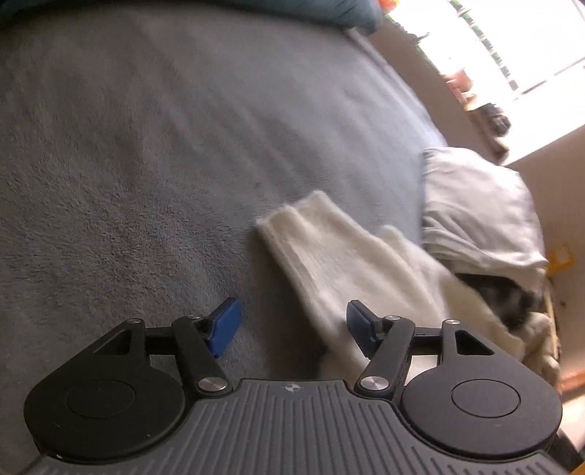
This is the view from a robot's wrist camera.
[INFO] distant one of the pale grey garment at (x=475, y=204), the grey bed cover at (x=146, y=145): pale grey garment
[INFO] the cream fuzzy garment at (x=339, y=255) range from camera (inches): 7
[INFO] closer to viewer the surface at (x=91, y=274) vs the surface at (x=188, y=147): surface at (x=91, y=274)
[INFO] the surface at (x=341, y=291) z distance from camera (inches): 7
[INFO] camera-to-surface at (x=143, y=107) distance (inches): 6
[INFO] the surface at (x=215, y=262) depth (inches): 6
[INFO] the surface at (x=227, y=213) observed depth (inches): 7
